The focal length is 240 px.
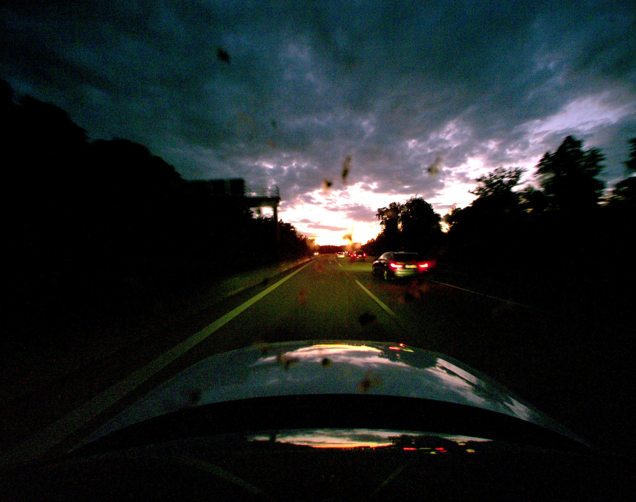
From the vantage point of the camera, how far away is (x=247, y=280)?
1032 cm

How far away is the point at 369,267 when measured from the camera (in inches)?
797

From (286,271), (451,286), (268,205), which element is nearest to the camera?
(451,286)

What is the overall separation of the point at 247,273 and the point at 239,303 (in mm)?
3996

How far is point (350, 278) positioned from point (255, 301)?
21.8 ft

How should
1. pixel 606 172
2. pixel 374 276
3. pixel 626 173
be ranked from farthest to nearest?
pixel 606 172 > pixel 626 173 > pixel 374 276

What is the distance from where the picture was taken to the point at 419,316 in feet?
17.2

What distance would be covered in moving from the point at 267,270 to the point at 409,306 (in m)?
9.88

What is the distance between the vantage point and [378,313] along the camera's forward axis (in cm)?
550

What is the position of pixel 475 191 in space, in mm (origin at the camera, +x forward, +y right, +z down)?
(71654, 45993, -17305)

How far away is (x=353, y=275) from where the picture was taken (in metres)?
14.1

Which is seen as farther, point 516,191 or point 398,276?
point 516,191

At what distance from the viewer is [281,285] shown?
1012cm

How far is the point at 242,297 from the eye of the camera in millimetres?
7455

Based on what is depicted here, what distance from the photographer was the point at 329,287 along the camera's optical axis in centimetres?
967

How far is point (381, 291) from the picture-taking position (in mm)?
8353

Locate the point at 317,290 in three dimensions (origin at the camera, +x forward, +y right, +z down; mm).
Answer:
(8818, -172, 1480)

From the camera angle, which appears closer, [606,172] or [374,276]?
[374,276]

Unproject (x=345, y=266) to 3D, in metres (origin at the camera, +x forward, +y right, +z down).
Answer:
(22.49, 2.19, 1.57)

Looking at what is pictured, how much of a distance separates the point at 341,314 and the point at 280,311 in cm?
151

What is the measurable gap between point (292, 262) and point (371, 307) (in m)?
18.7

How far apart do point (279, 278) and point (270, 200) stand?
12.5 m

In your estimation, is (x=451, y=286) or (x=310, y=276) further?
(x=310, y=276)
